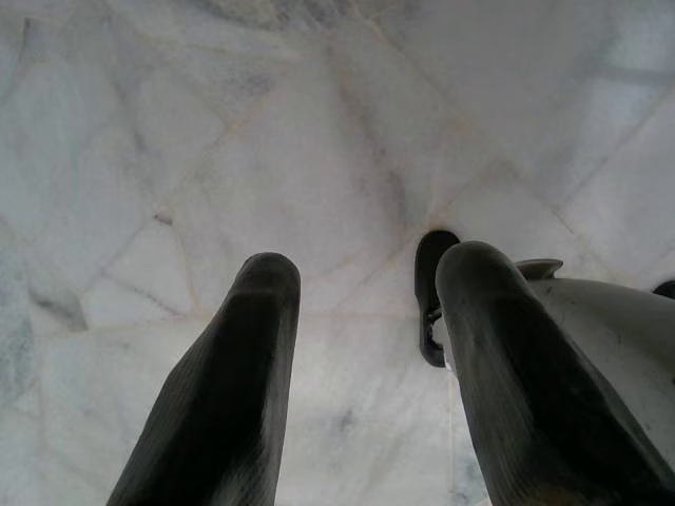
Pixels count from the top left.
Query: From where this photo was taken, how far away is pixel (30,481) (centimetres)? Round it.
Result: Approx. 72 cm
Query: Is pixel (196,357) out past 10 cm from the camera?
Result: No
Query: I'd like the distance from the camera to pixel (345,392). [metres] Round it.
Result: Approx. 0.64 m
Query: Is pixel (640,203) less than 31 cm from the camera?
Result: No
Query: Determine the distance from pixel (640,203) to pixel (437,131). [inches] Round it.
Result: Approx. 12 in
